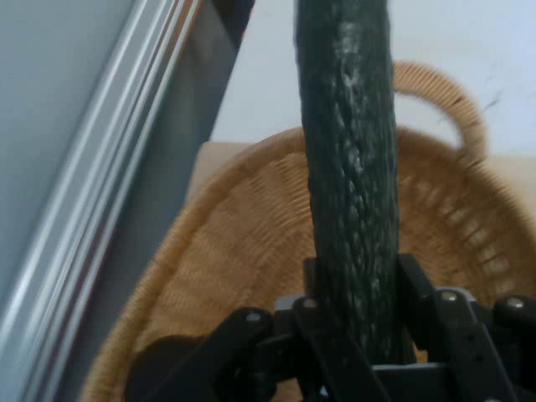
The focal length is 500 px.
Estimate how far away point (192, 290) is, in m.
0.389
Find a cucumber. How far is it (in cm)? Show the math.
Pixel: (343, 56)
Edge pixels: (309, 184), (395, 178)
Size in the image = √((395 - 309)² + (184 - 178)²) = 86 px
Actual size ≈ 2.7 cm
Distance = focal length × actual size / size in the image = 500 × 2.7 / 86 = 15.7 cm
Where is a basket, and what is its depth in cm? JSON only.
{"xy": [233, 251], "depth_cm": 40.6}
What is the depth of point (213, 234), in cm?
39.6
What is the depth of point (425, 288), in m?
0.146
